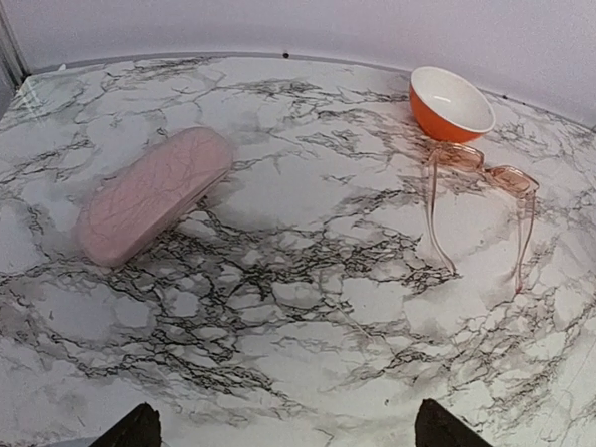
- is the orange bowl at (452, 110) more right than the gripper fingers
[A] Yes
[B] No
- A
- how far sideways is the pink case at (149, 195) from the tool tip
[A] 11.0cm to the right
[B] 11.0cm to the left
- B
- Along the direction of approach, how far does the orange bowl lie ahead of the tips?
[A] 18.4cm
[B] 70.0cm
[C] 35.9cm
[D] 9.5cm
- C
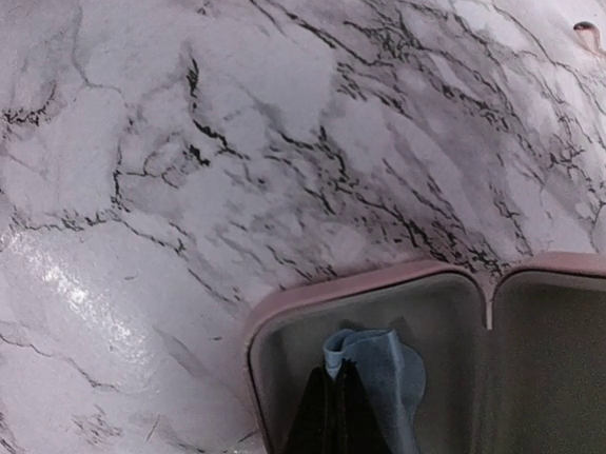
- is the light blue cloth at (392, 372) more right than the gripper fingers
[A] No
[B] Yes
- B
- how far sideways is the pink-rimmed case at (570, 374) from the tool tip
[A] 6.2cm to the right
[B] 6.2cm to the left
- A
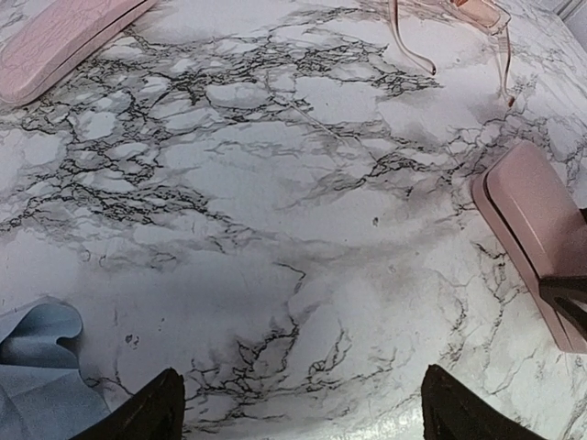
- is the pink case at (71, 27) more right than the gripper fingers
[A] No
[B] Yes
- A
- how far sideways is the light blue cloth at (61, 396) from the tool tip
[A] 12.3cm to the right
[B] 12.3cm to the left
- B
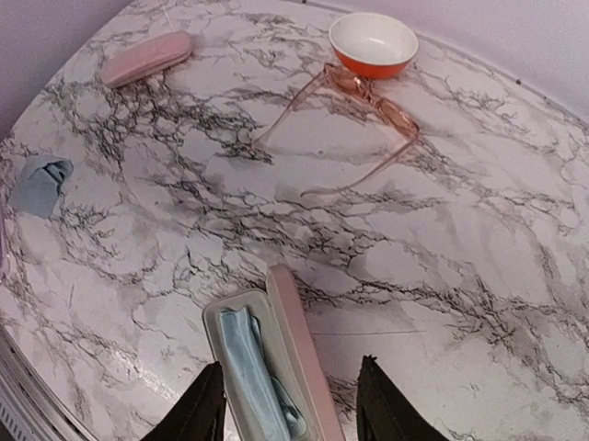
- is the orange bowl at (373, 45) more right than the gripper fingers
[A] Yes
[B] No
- A
